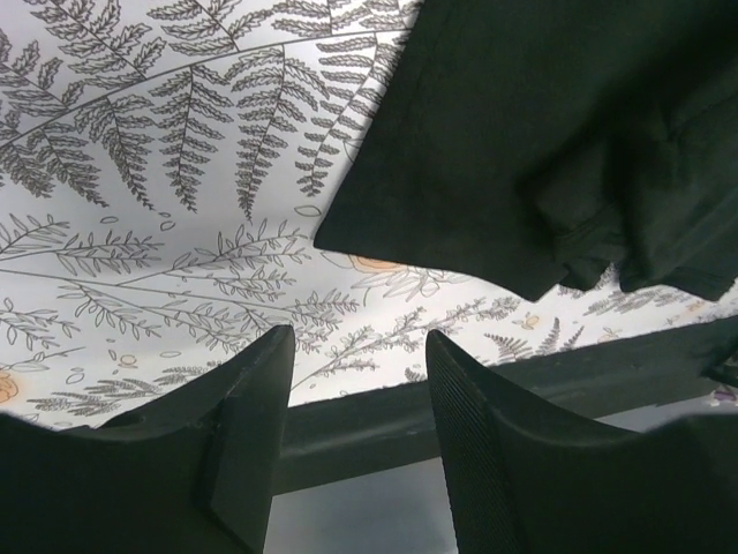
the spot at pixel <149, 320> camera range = 174 millimetres
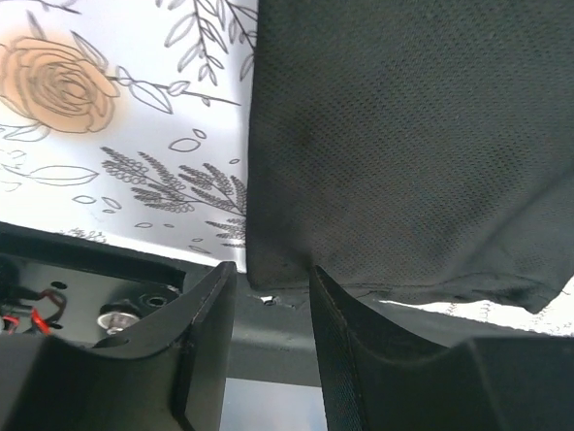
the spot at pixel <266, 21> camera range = 86 millimetres
